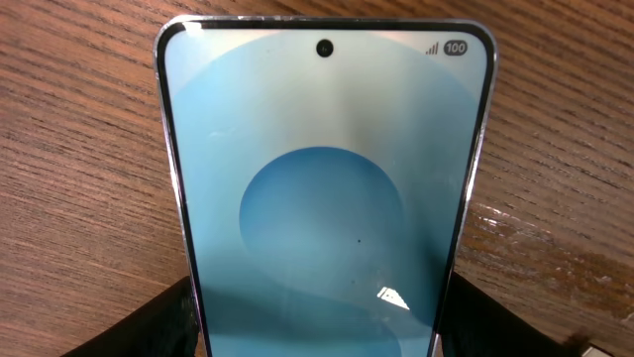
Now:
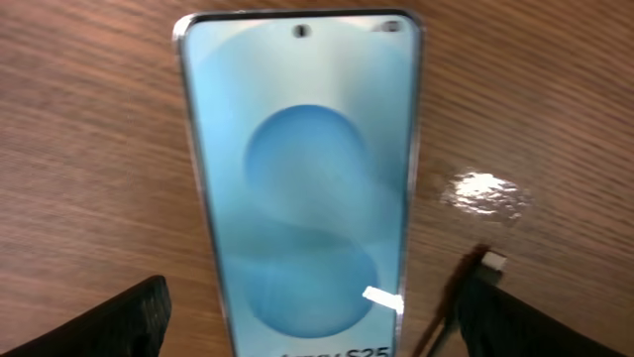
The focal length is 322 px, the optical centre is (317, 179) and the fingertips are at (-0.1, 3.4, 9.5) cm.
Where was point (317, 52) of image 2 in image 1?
[344, 77]
